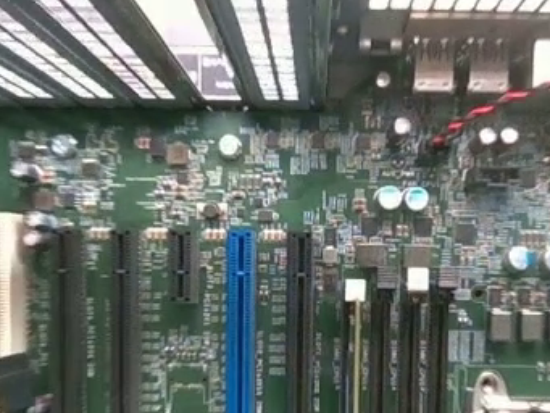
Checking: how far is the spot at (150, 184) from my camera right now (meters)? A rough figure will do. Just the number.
0.23
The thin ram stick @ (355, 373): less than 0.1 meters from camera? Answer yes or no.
no
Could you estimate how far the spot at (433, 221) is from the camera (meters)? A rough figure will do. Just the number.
0.22
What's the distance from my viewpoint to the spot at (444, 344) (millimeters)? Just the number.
214
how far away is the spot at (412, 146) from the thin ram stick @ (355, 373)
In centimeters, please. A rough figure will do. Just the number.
8
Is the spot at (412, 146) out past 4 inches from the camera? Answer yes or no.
yes
